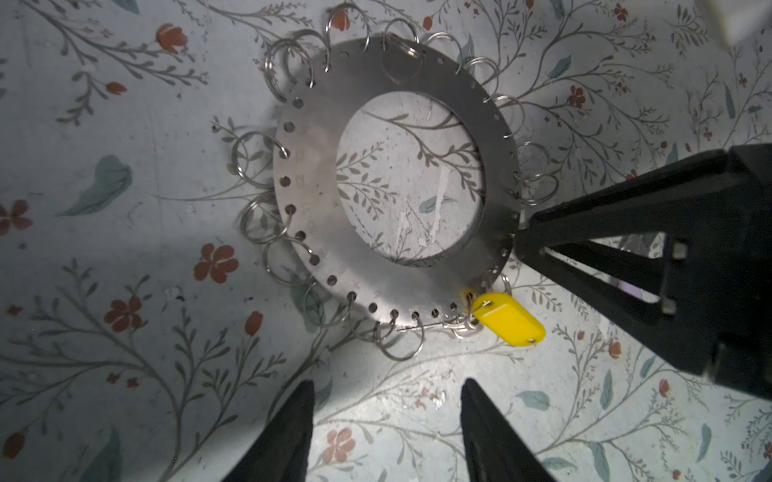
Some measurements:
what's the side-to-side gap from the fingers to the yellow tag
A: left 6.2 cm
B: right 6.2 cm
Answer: B: right 6.2 cm
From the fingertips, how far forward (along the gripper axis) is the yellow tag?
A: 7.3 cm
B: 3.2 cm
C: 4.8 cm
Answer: C: 4.8 cm
